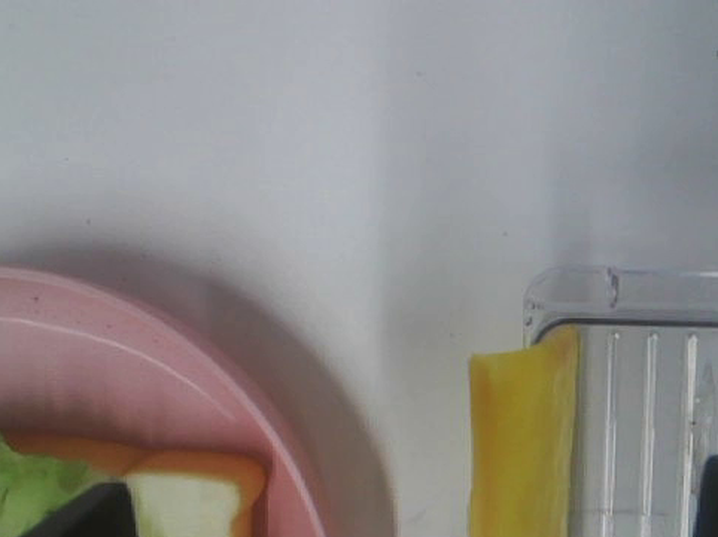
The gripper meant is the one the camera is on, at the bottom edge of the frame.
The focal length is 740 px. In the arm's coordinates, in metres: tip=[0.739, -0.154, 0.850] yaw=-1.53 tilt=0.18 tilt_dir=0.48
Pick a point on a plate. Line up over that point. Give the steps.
Plate: pixel (30, 348)
Going straight down, the gripper lands at: (421, 357)
Error right in the image ≈ -0.123 m
Error up in the image ≈ 0.000 m
Image right, in the arm's axes = (cos(yaw), sin(yaw)) = (cos(-1.53), sin(-1.53)) = (0.041, -0.999)
Image up, in the arm's axes = (-sin(yaw), cos(yaw)) = (0.999, 0.041)
Move = error right × image right + error up × image up = -0.123 × (0.041, -0.999) + 0.000 × (0.999, 0.041) = (-0.005, 0.123) m
Goal = tip + move = (0.739, -0.154) + (-0.005, 0.123) = (0.734, -0.031) m
Length of the move = √((-0.005)² + 0.123²) = 0.123 m
Lined up before moving (within 0.02 m)? 0.123 ≥ 0.02, so no
